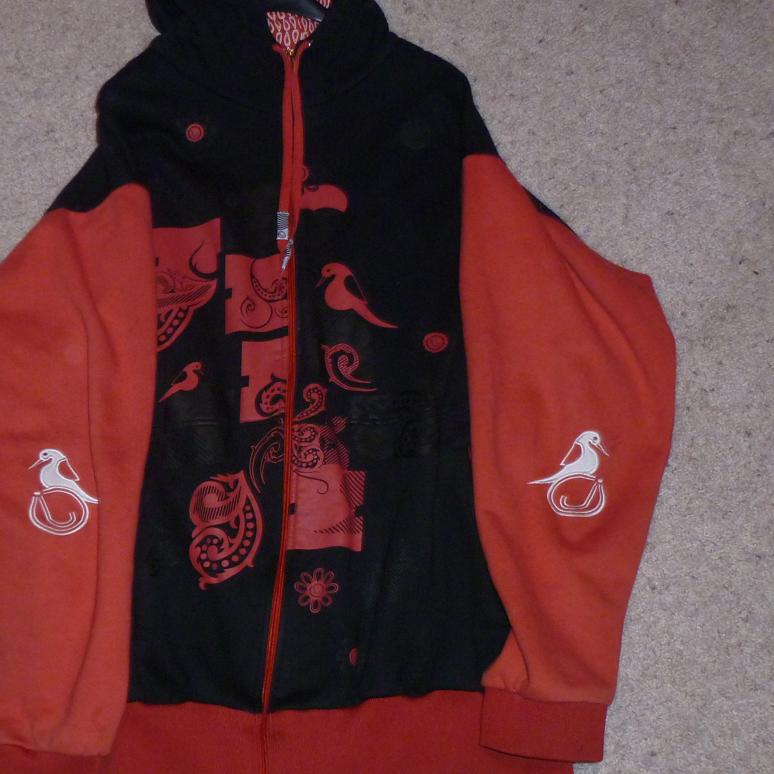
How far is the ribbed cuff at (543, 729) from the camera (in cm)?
106.9
